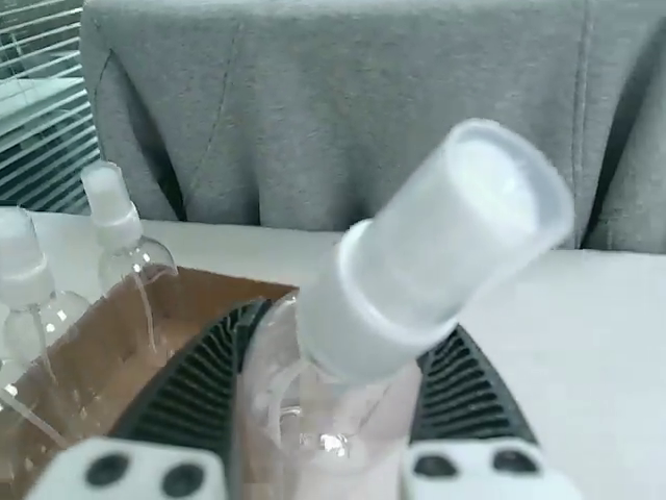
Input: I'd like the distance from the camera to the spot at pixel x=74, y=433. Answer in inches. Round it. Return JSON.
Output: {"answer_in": 11}
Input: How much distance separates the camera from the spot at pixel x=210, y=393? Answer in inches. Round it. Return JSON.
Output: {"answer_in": 4}
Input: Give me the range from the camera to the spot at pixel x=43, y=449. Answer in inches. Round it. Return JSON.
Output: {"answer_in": 11}
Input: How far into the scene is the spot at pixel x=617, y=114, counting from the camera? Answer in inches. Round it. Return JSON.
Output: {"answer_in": 14}
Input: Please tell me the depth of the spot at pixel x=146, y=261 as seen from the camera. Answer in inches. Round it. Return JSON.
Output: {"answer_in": 10}
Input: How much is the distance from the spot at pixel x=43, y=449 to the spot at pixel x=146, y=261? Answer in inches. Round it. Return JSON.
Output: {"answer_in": 5}
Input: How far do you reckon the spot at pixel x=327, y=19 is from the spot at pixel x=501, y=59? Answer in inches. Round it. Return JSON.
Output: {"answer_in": 5}
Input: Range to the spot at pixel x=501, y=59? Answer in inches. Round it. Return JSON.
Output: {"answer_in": 13}
